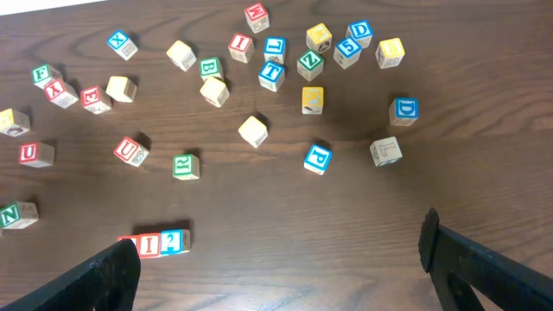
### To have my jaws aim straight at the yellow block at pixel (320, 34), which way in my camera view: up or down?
up

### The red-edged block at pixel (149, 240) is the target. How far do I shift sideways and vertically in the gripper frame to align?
left by 16.8 cm, down by 18.9 cm

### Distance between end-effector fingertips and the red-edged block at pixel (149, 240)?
33.4 cm

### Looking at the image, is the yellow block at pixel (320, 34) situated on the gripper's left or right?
right

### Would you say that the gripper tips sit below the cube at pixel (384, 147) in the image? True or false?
true

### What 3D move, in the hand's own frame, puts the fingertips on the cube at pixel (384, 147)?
right by 14.8 cm, down by 7.7 cm, forward by 27.7 cm

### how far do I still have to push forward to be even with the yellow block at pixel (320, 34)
40.4 cm

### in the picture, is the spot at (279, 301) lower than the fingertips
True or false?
true

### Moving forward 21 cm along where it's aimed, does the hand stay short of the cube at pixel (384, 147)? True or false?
true

